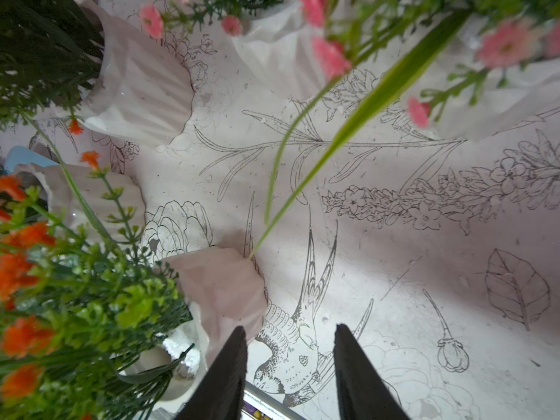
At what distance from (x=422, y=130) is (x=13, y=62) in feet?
0.841

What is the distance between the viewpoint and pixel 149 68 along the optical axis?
201 mm

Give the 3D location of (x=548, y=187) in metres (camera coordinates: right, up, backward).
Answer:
(0.173, 0.013, -0.144)

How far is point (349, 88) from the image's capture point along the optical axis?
189 millimetres

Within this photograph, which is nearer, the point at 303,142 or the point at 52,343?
the point at 52,343

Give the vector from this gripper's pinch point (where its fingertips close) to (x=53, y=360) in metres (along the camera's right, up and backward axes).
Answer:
(-0.075, 0.005, 0.018)

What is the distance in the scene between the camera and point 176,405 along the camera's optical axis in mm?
153

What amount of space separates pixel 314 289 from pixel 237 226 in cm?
8.9

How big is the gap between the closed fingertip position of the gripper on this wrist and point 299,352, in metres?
0.126

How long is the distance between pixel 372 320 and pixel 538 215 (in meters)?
0.128

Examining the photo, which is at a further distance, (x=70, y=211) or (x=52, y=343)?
(x=70, y=211)

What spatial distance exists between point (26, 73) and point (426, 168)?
0.842 ft

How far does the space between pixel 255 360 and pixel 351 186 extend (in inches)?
6.67

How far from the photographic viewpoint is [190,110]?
24.5cm

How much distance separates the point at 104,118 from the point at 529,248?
0.319 metres

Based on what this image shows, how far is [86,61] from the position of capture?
0.170 meters

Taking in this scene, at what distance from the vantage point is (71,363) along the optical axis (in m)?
0.084

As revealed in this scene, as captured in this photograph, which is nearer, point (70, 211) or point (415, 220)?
point (415, 220)

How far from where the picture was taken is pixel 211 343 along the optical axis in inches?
5.86

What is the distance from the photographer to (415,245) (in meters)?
0.172

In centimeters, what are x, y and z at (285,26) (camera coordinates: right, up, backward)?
(0.3, 9.5, -12.9)

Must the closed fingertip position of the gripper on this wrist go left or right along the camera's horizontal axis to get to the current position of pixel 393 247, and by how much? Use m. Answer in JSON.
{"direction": "right", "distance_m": 0.083}

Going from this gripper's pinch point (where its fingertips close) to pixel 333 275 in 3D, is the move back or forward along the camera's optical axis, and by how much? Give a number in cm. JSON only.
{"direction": "forward", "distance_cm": 9.8}

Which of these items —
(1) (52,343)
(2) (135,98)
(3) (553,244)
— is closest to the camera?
(1) (52,343)

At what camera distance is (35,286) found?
76mm

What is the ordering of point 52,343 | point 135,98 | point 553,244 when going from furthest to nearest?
1. point 135,98
2. point 553,244
3. point 52,343

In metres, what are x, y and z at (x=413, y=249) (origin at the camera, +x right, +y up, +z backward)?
(0.100, -0.027, -0.172)
